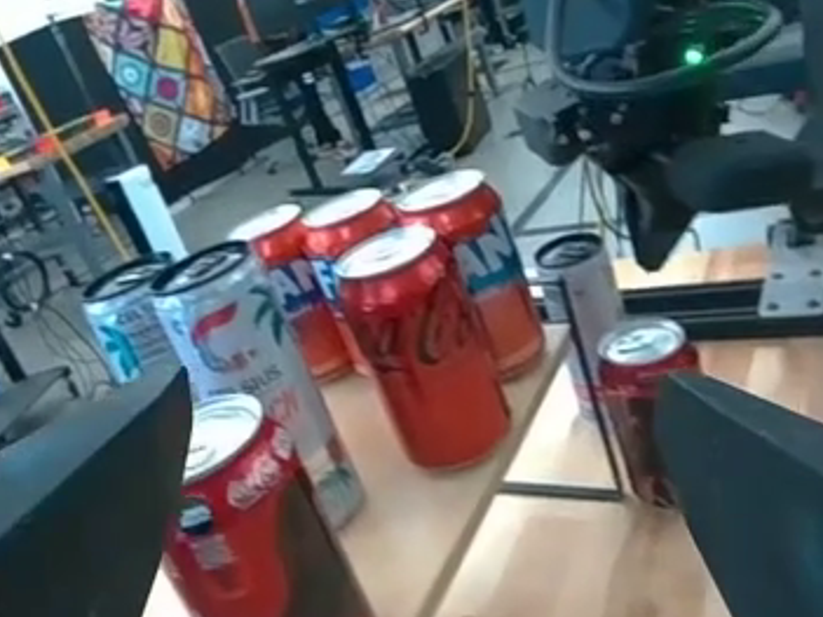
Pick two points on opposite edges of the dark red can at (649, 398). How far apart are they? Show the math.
Physical size ≈ 12.9 cm
Edges: (649, 317), (649, 503)
Apparent size = 503 - 317 = 186 px
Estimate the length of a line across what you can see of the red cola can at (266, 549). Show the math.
Physical size ≈ 5.8 cm
Edges: (178, 591), (325, 522)
Apparent size = sqrt((325 - 178)^2 + (591 - 522)^2) = 162 px
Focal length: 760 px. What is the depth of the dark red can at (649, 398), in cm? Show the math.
Distance from the camera = focal length * physical size / apparent size = 760 * 12.9 / 186 = 52.7 cm
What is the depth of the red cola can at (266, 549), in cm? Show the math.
Distance from the camera = focal length * physical size / apparent size = 760 * 5.8 / 162 = 27.2 cm
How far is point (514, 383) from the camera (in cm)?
46.1
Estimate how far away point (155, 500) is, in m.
0.092
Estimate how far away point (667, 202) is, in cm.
43.4
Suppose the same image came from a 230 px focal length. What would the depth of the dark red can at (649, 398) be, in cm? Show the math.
Distance from the camera = focal length * physical size / apparent size = 230 * 12.9 / 186 = 16.0 cm
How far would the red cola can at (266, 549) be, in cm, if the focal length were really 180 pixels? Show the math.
Distance from the camera = focal length * physical size / apparent size = 180 * 5.8 / 162 = 6.4 cm
